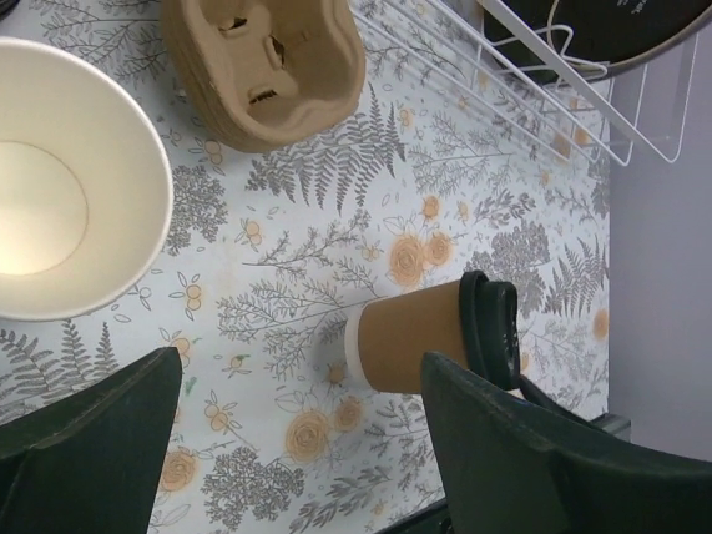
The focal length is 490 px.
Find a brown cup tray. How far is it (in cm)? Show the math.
Pixel: (263, 61)
Endpoints: (180, 76), (364, 76)
Size in the image = 364 − 180 = 184 px
True size ≈ 11.0 cm
Depth = focal length × true size / size in the image = 490 × 11.0 / 184 = 29.3 cm
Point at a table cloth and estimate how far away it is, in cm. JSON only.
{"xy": [324, 226], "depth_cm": 37.6}
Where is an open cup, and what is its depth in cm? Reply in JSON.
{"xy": [33, 186], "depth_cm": 22.4}
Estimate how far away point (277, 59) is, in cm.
30.6
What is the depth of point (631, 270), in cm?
64.8
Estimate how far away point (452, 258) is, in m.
0.460
